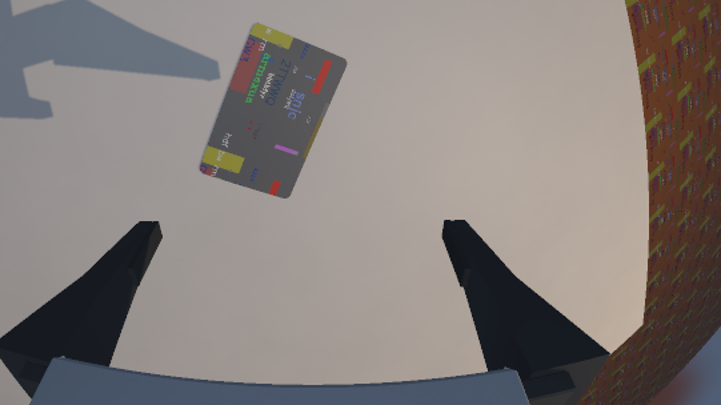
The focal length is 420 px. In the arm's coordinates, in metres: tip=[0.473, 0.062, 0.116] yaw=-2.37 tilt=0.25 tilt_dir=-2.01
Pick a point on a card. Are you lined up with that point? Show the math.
Card: at (272, 112)
Where the gripper would land: (270, 146)
Error right in the picture ≈ 0.003 m
Error up in the picture ≈ 0.018 m
Picture right, in the arm's axes = (cos(yaw), sin(yaw)) = (cos(-2.37), sin(-2.37)) = (-0.717, -0.697)
Picture up, in the arm's axes = (-sin(yaw), cos(yaw)) = (0.697, -0.717)
Move = error right × picture right + error up × picture up = 0.003 × (-0.717, -0.697) + 0.018 × (0.697, -0.717) = (0.010, -0.015) m
New position = tip + move = (0.473, 0.062) + (0.010, -0.015) = (0.483, 0.047) m
Length of the move = √(0.010² + (-0.015)²) = 0.018 m
Lined up (within 0.02 m)? 0.018 < 0.02, so yes
